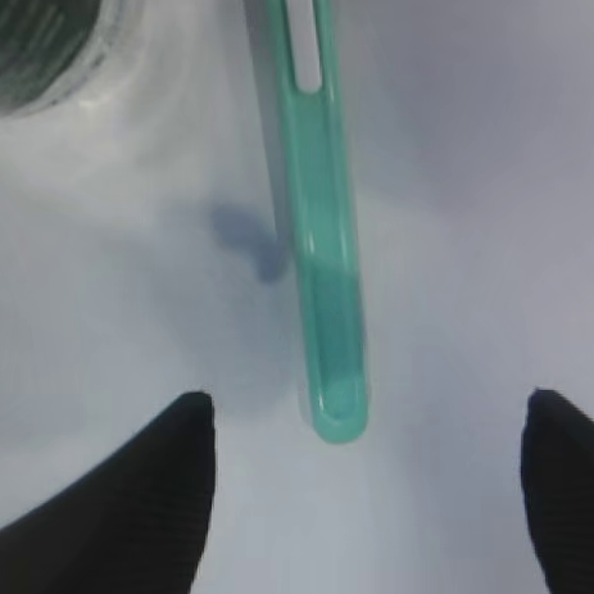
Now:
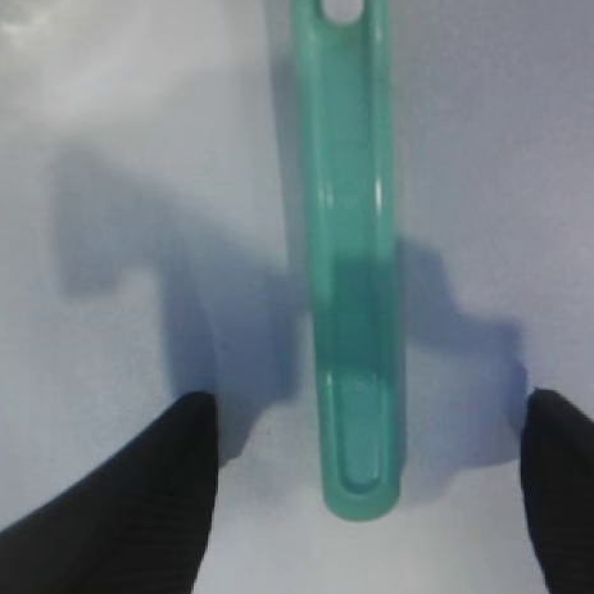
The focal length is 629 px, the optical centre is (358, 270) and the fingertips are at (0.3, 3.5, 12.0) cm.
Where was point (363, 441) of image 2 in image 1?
[339, 378]
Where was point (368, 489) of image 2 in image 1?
[345, 414]
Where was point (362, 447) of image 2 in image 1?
[339, 382]
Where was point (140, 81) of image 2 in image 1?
[173, 136]
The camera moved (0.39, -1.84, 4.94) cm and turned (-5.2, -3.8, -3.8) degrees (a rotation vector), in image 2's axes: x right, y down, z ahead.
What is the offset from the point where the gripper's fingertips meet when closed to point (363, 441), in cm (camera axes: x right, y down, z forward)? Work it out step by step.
In image 1: (339, 378)
Lens distortion: small
Corrected for the turn = (339, 378) rotated by (5.2, 3.8, 3.8) degrees = (376, 320)
Shift in y = 320 - 441 = -121 px
Pixels from centre = 320 - 270 = 50 px
Depth = (focal length × move down - pixels from centre × move ahead) / shift = (629 × (-1.84) - 50 × 4.94) / (-121) = (-1157.36 - 247) / (-121) = -1404.36 / (-121) = 11.6 cm
Right of the camera = (x - centre x) × depth / focal length = (363 - 358) × 11.6 / 629 = 0.1 cm
Down from the camera = (y - centre y) × depth / focal length = (441 - 270) × 11.6 / 629 = 3.2 cm
Offset = (right, down, depth) - fingertips = (0.1, 3.2, 11.6) - (0.3, 3.5, 12.0) = (-0.2, -0.3, -0.4) cm
Between the fingers? yes
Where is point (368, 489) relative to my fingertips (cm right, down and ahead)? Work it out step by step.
In image 1: (345, 414)
Lens distortion: small
Corrected for the turn = (345, 414) rotated by (5.2, 3.8, 3.8) degrees = (379, 355)
Shift in y = 355 - 489 = -134 px
Pixels from centre = 355 - 270 = 85 px
Depth = (focal length × move down - pixels from centre × move ahead) / shift = (629 × (-1.84) - 85 × 4.94) / (-134) = (-1157.36 - 419.9) / (-134) = -1577.26 / (-134) = 11.8 cm
Right of the camera = (x - centre x) × depth / focal length = (368 - 358) × 11.8 / 629 = 0.2 cm
Down from the camera = (y - centre y) × depth / focal length = (489 - 270) × 11.8 / 629 = 4.1 cm
Offset = (right, down, depth) - fingertips = (0.2, 4.1, 11.8) - (0.3, 3.5, 12.0) = (-0.1, 0.6, -0.2) cm
Between the fingers? yes
